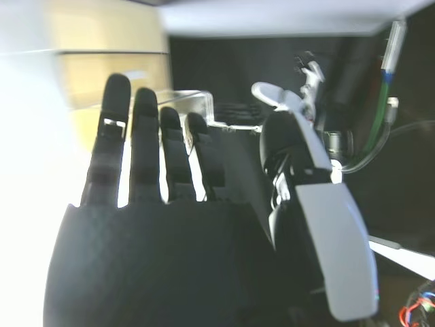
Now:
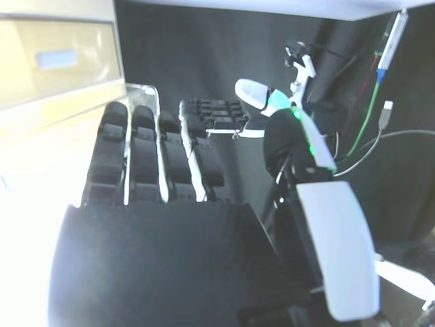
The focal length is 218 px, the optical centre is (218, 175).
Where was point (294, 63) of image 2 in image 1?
[303, 69]
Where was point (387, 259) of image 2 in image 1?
[404, 247]
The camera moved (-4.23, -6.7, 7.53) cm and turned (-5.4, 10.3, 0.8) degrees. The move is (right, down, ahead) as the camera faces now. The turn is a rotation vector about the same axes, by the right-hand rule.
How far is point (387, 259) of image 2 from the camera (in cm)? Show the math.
In image 1: (404, 247)
Lens distortion: too large to triangulate
Depth by eye ≈ 41.4 cm
